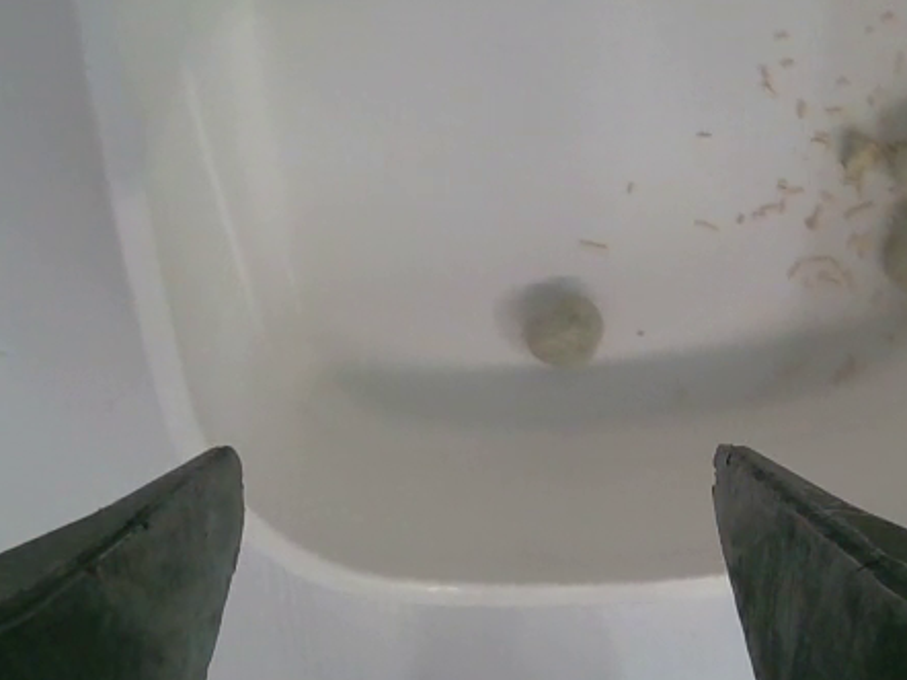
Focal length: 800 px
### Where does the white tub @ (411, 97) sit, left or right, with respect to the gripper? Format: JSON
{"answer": "left"}

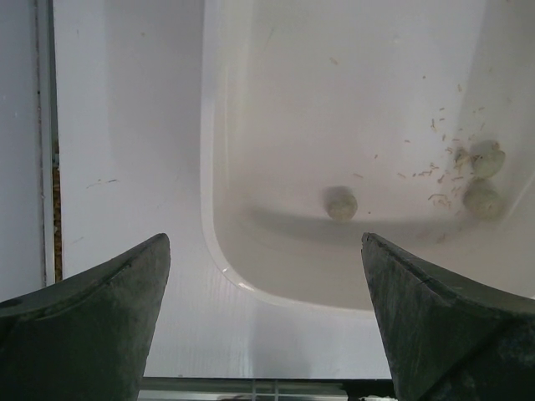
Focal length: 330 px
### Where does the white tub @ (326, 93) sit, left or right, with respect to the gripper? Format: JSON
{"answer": "right"}

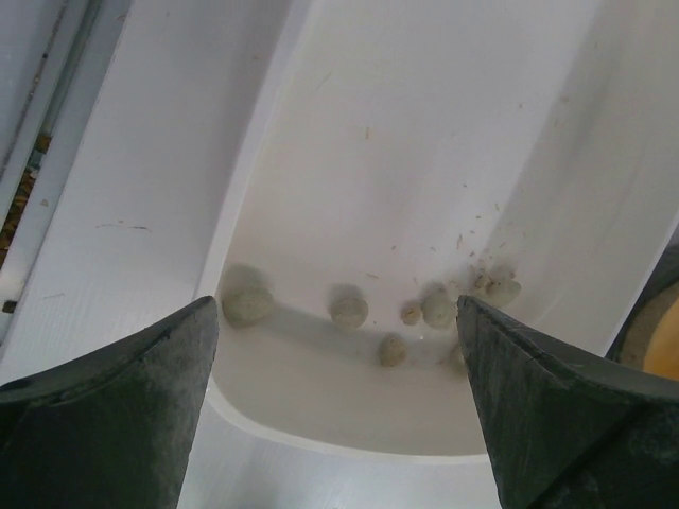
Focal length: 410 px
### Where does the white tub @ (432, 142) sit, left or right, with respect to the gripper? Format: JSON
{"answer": "right"}

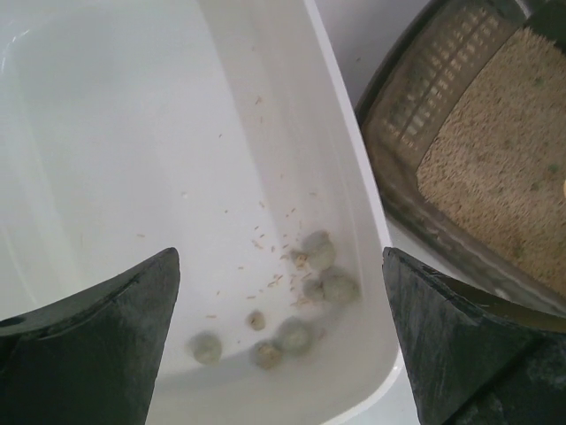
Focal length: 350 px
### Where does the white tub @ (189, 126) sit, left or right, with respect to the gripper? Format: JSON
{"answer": "left"}

